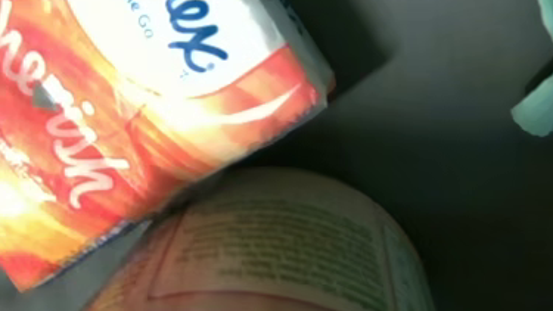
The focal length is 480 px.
Q: Camera distance of the green-lidded jar at (x=272, y=274)?
1) 0.044 m
2) 0.070 m
3) 0.111 m
4) 0.177 m
A: 2) 0.070 m
Q: Find the distance between the surface at (x=193, y=134) and the camera.
1) 0.046 m
2) 0.124 m
3) 0.028 m
4) 0.076 m
A: 4) 0.076 m
Q: Of the surface at (x=456, y=103) and the surface at (x=298, y=47), which one is farther from the camera?
1) the surface at (x=456, y=103)
2) the surface at (x=298, y=47)
A: 1) the surface at (x=456, y=103)
Q: Distance from the surface at (x=143, y=59) to the Kleenex pack at (x=96, y=83)?
A: 0.009 m
Q: depth of the surface at (x=477, y=218) relative to the Kleenex pack at (x=96, y=83), how much more
1) 0.028 m
2) 0.047 m
A: 1) 0.028 m
Q: Distance of the surface at (x=143, y=59) from the lens?
1) 0.307 m
2) 0.035 m
3) 0.072 m
4) 0.148 m
A: 3) 0.072 m
